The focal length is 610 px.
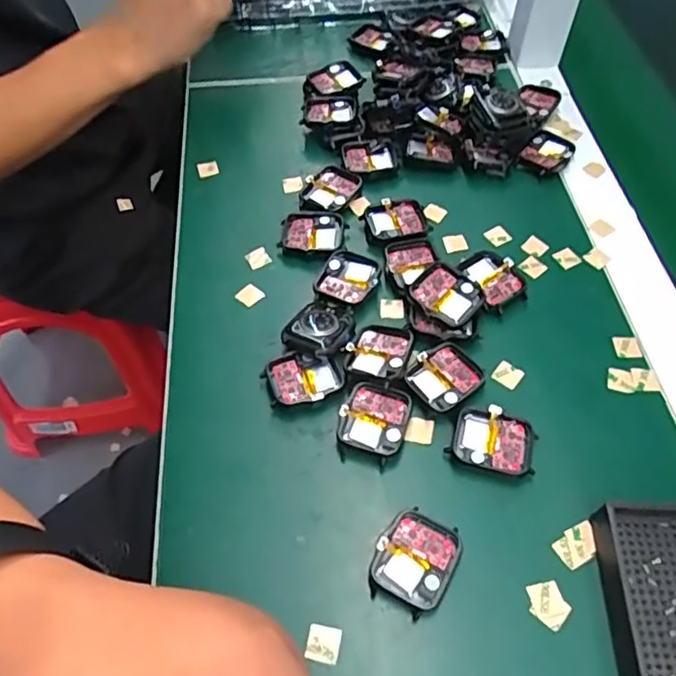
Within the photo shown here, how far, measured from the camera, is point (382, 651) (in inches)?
11.49

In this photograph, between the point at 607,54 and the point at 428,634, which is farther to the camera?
the point at 607,54

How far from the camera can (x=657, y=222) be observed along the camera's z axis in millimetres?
985

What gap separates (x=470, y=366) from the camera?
37.4 cm

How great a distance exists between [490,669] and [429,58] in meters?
0.477

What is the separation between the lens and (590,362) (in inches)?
15.05

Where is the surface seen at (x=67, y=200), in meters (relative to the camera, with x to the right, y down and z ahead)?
(-0.295, -0.150, 0.664)

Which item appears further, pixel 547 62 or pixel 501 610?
pixel 547 62

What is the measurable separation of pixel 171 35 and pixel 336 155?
0.169 metres

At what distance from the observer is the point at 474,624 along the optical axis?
0.981 feet

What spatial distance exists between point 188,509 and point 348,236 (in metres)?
0.224

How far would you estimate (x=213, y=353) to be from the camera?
0.387 meters

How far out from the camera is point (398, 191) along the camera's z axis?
478 mm

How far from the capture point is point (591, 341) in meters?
0.391

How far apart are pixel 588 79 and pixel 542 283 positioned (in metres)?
0.600

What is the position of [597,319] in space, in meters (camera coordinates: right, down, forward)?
(0.170, -0.012, 0.400)

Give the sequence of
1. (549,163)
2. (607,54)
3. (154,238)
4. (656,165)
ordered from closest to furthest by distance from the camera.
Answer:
(549,163) < (154,238) < (607,54) < (656,165)

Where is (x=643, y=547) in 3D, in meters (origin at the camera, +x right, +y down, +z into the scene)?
(0.152, 0.104, 0.302)

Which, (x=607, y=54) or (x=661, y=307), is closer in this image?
(x=661, y=307)

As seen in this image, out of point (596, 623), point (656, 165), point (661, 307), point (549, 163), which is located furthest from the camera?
point (656, 165)

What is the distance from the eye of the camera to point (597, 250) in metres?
0.433

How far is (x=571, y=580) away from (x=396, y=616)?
0.091 meters
